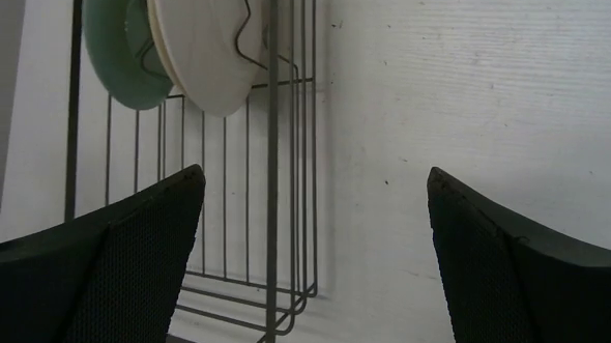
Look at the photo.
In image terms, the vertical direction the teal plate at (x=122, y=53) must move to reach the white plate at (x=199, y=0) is up.
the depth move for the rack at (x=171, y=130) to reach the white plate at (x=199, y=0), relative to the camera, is closer
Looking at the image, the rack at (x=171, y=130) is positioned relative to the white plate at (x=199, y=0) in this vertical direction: down.
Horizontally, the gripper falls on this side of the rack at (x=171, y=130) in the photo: right
